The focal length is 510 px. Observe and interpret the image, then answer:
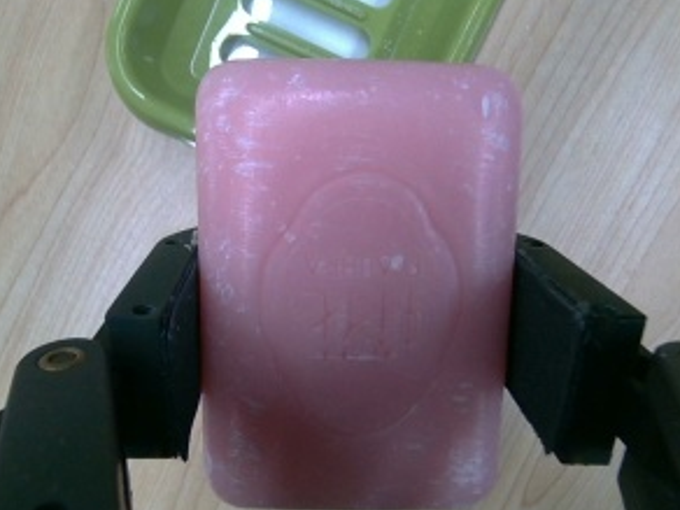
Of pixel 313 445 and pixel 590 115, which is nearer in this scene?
pixel 313 445

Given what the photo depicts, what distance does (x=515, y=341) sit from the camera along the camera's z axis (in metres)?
0.09

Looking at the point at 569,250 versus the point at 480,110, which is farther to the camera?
the point at 569,250

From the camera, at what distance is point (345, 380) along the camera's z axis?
0.261ft

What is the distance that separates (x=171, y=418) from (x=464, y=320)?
0.05m

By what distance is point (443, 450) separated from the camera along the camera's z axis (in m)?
0.08

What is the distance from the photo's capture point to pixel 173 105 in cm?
13.7

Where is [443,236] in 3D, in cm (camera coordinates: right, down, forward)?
(1.5, -0.3, 7.7)

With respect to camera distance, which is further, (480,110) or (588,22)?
(588,22)

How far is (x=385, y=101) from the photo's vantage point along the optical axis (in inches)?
2.92

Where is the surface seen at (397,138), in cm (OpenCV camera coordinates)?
(0.8, -1.7, 7.5)

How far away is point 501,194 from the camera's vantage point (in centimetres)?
7.8

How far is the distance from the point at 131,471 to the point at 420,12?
191 mm

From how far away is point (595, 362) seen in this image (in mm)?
71

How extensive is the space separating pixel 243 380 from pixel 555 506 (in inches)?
7.02

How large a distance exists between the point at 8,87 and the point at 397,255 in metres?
0.16

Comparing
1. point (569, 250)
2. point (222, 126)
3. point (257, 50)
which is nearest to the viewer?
point (222, 126)

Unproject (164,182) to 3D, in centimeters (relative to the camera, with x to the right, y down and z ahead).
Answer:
(-6.1, -2.5, 17.1)

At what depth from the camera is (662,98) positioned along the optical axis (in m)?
0.18

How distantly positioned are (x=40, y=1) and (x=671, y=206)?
226 millimetres

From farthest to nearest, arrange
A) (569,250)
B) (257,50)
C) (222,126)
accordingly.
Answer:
(569,250)
(257,50)
(222,126)

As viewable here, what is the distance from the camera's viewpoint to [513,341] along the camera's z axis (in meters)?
0.09
